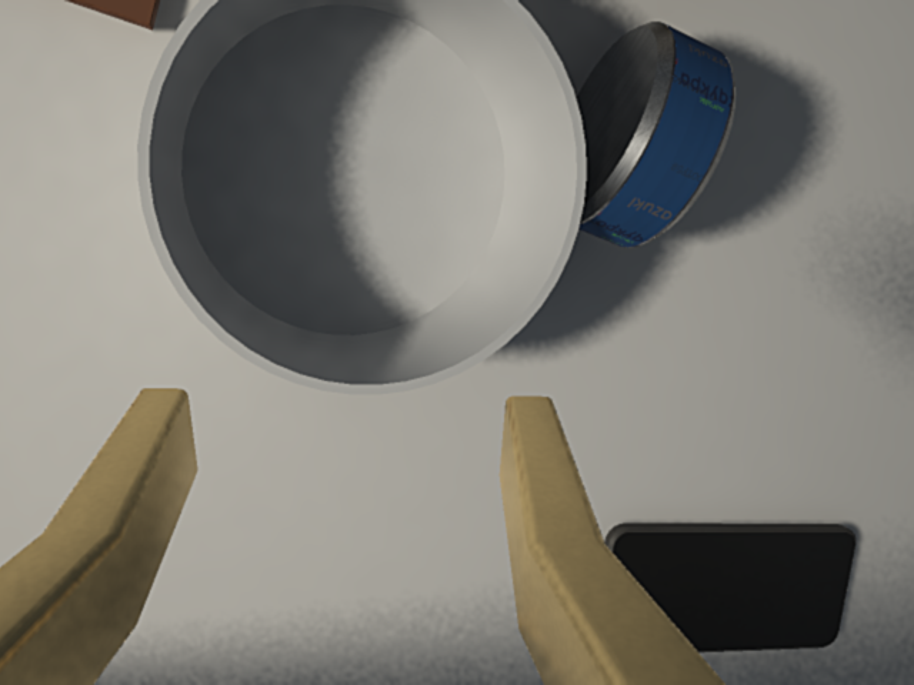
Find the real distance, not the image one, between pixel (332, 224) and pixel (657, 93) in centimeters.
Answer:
14.2
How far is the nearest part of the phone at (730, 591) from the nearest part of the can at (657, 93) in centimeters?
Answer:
14.7
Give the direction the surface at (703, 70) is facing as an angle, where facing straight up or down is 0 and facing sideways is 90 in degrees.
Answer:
34
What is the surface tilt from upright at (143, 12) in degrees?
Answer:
89
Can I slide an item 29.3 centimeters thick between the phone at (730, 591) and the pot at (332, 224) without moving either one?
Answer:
No
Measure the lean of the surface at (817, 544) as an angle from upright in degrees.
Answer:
90
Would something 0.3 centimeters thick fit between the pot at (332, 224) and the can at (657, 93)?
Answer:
Yes
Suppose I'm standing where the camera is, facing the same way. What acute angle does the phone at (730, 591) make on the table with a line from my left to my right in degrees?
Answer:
6
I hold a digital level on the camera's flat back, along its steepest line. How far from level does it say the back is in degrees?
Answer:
18
